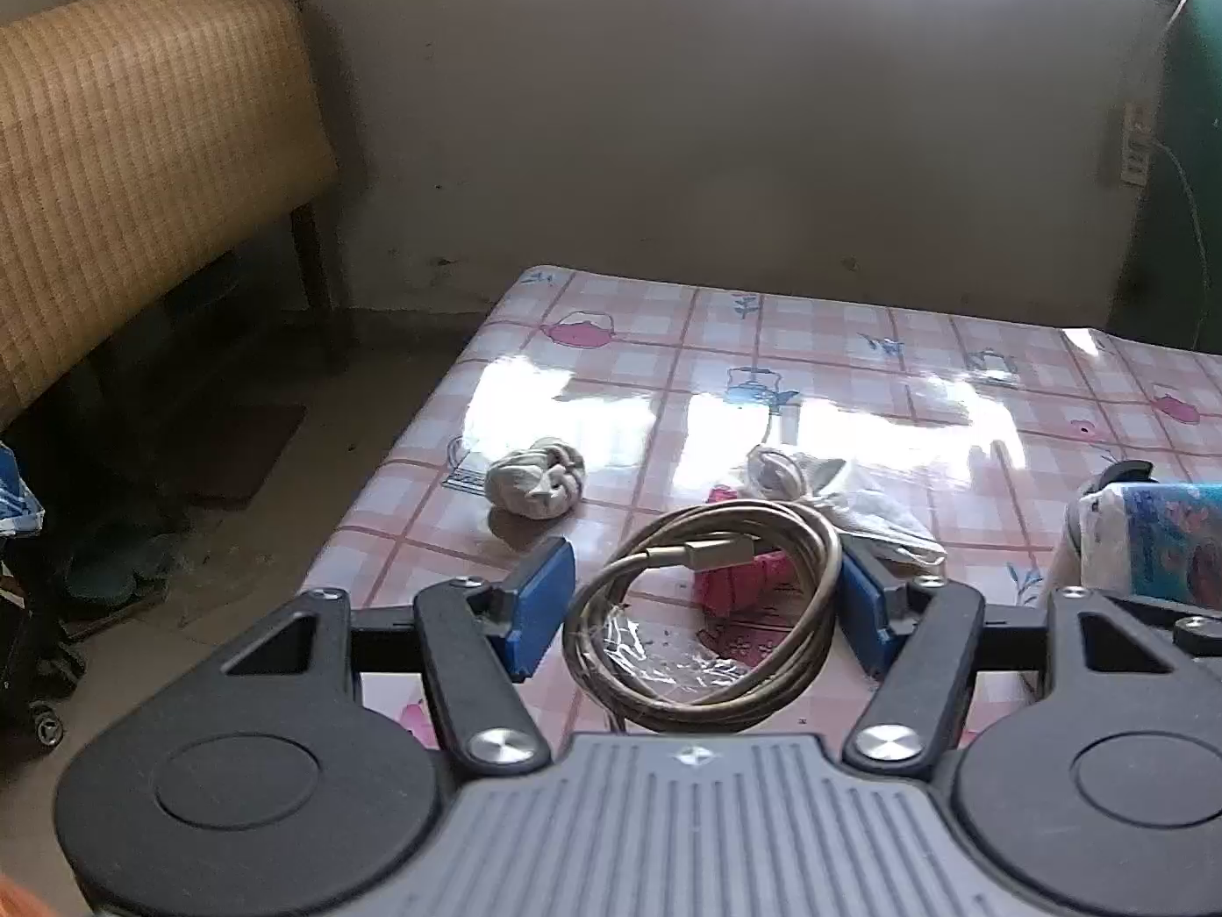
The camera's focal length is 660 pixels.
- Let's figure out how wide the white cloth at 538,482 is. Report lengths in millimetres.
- 62 millimetres, roughly.
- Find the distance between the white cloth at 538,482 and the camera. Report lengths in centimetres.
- Close to 37.0 centimetres.
